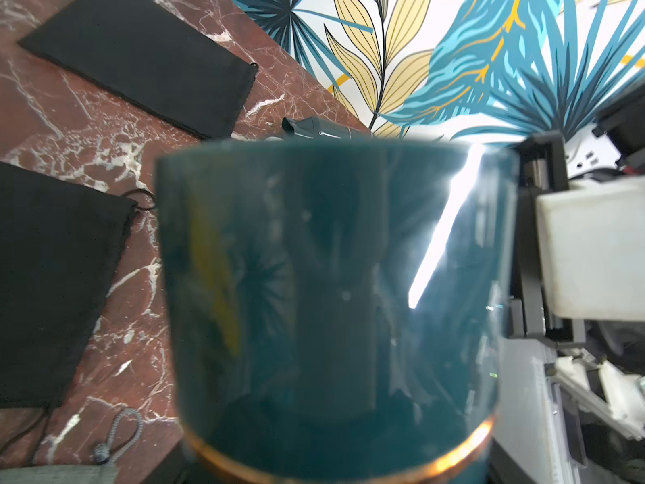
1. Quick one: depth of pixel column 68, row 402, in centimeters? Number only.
25.9
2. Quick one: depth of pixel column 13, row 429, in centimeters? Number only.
23.9
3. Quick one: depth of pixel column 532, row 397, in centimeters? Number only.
59.6
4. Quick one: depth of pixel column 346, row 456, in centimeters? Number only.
5.5
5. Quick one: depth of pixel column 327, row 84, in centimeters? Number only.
71.9
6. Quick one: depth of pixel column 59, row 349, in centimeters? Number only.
25.8
